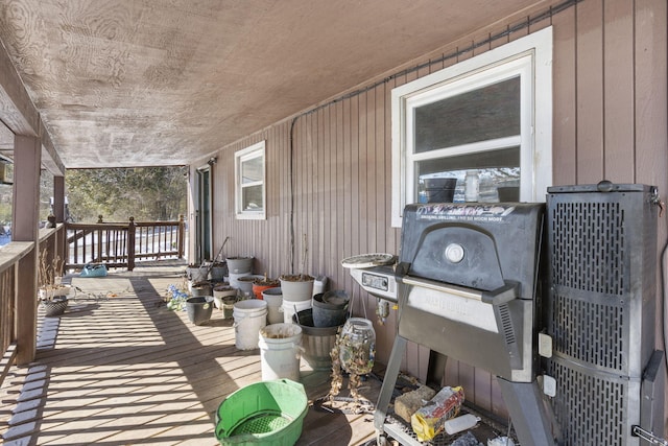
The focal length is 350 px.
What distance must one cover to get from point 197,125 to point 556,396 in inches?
180

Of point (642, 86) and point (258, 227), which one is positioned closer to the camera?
point (642, 86)

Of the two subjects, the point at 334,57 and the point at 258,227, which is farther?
the point at 258,227

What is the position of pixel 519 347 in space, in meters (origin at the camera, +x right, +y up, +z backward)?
(0.69, -0.46, -1.31)

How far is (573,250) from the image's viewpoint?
1.26 metres

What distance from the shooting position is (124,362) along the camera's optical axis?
9.87ft

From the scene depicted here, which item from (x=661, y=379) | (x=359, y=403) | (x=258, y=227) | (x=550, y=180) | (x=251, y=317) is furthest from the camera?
(x=258, y=227)

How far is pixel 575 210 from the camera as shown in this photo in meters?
1.26

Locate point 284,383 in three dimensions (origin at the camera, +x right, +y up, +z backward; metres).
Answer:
(-0.31, -1.00, -2.17)

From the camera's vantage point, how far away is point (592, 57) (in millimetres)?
1698

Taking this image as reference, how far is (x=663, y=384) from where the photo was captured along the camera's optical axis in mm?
1426

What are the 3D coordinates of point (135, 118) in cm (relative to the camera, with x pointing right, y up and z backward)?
(-231, 121, -408)

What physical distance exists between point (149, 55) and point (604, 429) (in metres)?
3.11

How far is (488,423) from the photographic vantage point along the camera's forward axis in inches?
79.4

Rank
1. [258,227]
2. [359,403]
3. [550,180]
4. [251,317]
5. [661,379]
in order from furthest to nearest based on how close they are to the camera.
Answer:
1. [258,227]
2. [251,317]
3. [359,403]
4. [550,180]
5. [661,379]

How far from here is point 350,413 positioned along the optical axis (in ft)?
7.39

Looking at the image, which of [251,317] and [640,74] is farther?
[251,317]

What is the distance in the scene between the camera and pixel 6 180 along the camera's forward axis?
6605 millimetres

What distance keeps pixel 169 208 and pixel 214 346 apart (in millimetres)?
13511

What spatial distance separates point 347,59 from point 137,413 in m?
2.79

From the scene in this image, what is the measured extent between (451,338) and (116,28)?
2.45 metres

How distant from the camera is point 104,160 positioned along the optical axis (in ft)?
23.9

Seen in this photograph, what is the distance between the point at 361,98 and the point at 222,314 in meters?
3.07
